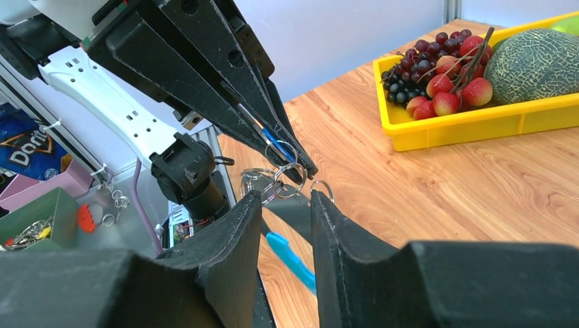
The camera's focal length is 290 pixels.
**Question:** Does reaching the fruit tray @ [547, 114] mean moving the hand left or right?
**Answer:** right

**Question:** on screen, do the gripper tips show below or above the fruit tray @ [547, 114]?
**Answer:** below

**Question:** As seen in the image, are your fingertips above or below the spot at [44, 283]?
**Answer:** above

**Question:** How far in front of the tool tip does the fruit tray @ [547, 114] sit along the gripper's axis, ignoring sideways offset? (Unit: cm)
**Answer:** 22.4 cm

